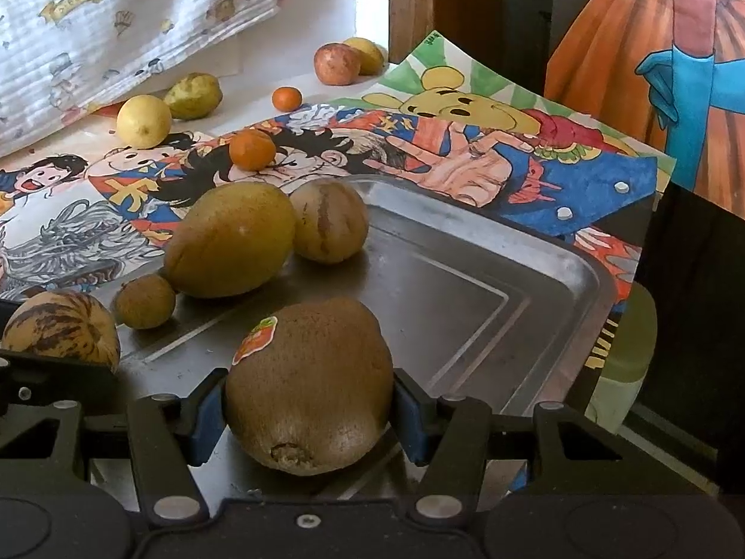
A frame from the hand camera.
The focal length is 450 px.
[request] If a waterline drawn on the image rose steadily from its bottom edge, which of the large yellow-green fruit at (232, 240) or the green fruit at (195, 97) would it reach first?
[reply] the large yellow-green fruit
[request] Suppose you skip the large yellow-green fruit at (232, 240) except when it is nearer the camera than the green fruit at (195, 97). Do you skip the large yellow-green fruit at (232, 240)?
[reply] no
